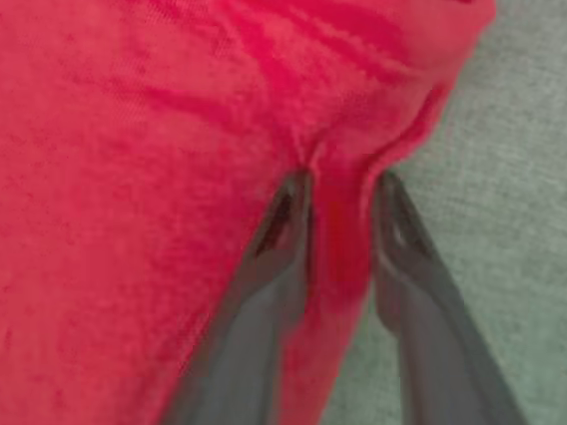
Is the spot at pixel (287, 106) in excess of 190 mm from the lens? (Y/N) N.
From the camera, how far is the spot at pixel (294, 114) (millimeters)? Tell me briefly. Along the camera's viewing axis, the spot at pixel (294, 114) is 87 mm out.
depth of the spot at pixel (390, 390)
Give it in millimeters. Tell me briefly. The depth of the spot at pixel (390, 390) is 93 mm.
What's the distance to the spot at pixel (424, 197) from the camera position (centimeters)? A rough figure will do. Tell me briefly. Seen from the camera, the spot at pixel (424, 197) lies at a depth of 9 cm.
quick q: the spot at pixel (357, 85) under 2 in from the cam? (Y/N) N.
